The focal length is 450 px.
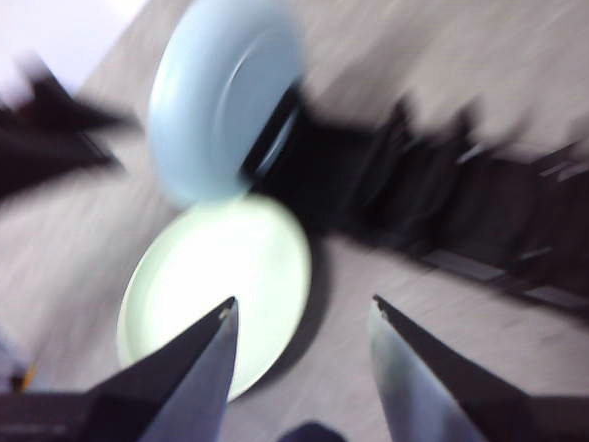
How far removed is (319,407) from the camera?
344 millimetres

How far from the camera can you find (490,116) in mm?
389

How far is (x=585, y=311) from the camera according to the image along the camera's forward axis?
276mm

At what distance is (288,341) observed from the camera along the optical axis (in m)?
0.362

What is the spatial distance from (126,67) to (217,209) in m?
0.415

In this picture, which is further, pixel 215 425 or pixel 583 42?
pixel 583 42

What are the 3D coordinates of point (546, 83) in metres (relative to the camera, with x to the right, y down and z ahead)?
(0.214, -0.117, 0.379)

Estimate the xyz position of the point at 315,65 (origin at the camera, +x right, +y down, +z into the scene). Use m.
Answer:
(0.025, -0.183, 0.529)

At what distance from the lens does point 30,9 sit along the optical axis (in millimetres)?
808

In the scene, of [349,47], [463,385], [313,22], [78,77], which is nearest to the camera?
[463,385]

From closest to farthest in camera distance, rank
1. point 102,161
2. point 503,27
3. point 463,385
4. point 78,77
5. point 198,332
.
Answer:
1. point 463,385
2. point 198,332
3. point 102,161
4. point 503,27
5. point 78,77

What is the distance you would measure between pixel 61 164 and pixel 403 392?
0.845 ft

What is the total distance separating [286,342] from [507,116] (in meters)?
0.265

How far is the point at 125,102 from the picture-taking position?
2.282 feet

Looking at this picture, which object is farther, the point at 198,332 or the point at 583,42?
the point at 583,42

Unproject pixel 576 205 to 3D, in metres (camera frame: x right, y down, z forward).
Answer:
(0.197, -0.011, 0.313)

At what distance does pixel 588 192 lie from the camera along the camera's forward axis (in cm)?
31.2

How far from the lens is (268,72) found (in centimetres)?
37.0

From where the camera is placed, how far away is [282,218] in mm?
419

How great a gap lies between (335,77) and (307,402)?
1.115 ft

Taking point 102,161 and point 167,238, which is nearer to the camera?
point 102,161

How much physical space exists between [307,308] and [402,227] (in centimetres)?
10.8

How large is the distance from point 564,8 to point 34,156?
450 millimetres
